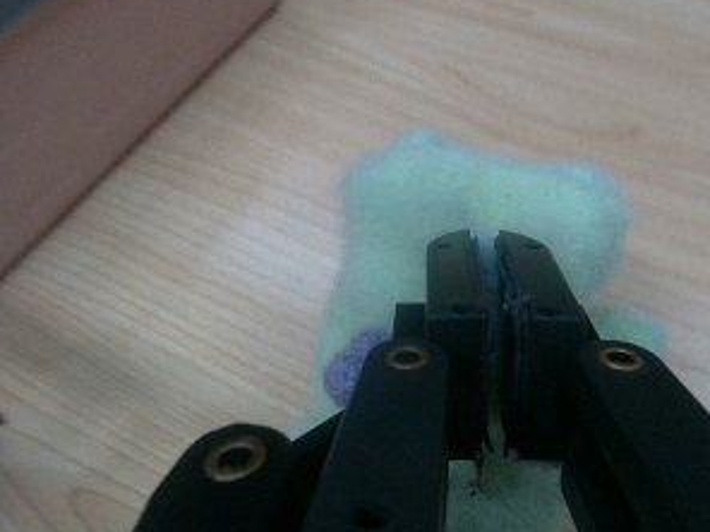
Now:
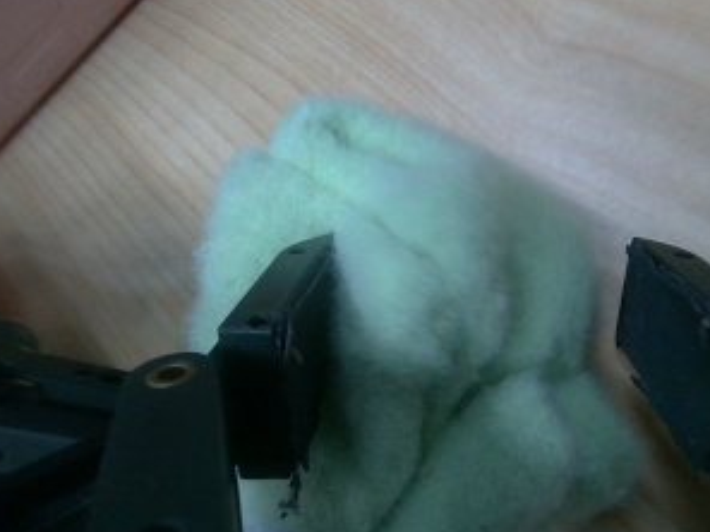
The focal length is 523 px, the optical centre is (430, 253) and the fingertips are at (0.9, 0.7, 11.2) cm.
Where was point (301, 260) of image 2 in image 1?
[464, 282]
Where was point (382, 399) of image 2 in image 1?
[516, 351]
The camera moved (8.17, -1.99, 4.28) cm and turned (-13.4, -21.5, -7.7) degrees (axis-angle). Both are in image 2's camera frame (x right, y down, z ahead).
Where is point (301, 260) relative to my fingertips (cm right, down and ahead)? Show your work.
Same point in image 1: (464, 282)
Lens distortion: small
Corrected for the turn = (464, 282) rotated by (13.4, 21.5, 7.7) degrees = (683, 173)
Parallax in x = 683 − 301 = 382 px
Pixels from centre = 683 − 430 = 253 px
Depth = (focal length × move right − pixels from centre × move ahead) / parallax = (523 × 8.17 − 253 × 4.28) / 382 = (4272.91 − 1082.84) / 382 = 3190.07 / 382 = 8.4 cm
Right of the camera = (x − centre x) × depth / focal length = (301 − 430) × 8.4 / 523 = -2.1 cm
Down from the camera = (y − centre y) × depth / focal length = (260 − 253) × 8.4 / 523 = 0.1 cm
Offset = (right, down, depth) − fingertips = (-2.1, 0.1, 8.4) − (0.9, 0.7, 11.2) = (-3.0, -0.6, -2.8) cm
Between the fingers? maybe
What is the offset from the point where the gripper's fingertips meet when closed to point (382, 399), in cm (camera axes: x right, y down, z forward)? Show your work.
Same point in image 1: (516, 351)
Lens distortion: small
Corrected for the turn = (516, 351) rotated by (13.4, 21.5, 7.7) degrees = (730, 258)
Parallax in x = 730 − 382 = 348 px
Pixels from centre = 730 − 430 = 300 px
Depth = (focal length × move right − pixels from centre × move ahead) / parallax = (523 × 8.17 − 300 × 4.28) / 348 = (4272.91 − 1284) / 348 = 2988.91 / 348 = 8.6 cm
Right of the camera = (x − centre x) × depth / focal length = (382 − 430) × 8.6 / 523 = -0.8 cm
Down from the camera = (y − centre y) × depth / focal length = (399 − 253) × 8.6 / 523 = 2.4 cm
Offset = (right, down, depth) − fingertips = (-0.8, 2.4, 8.6) − (0.9, 0.7, 11.2) = (-1.7, 1.7, -2.6) cm
Between the fingers? maybe
